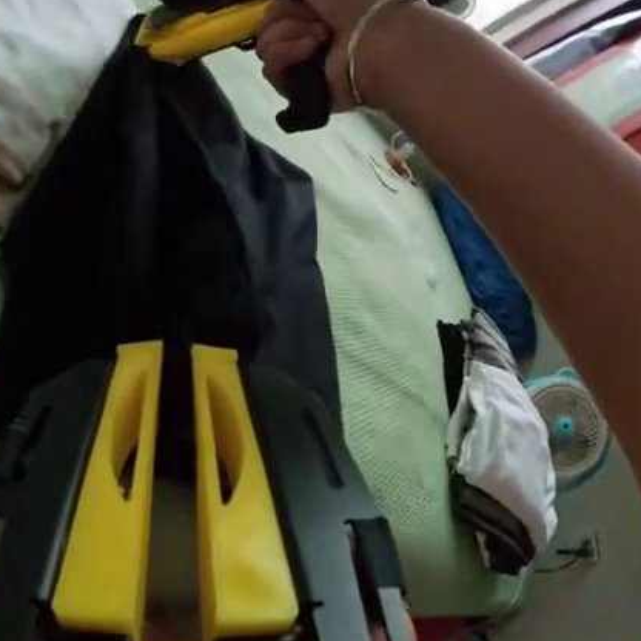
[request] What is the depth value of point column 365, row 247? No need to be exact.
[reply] It's about 32 inches away.
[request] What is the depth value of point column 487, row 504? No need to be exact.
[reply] It's about 25 inches away.
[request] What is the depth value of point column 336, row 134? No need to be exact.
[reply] It's about 44 inches away.
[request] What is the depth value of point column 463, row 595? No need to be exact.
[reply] It's about 28 inches away.
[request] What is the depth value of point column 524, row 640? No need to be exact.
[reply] It's about 49 inches away.
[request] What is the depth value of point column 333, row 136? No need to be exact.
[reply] It's about 42 inches away.
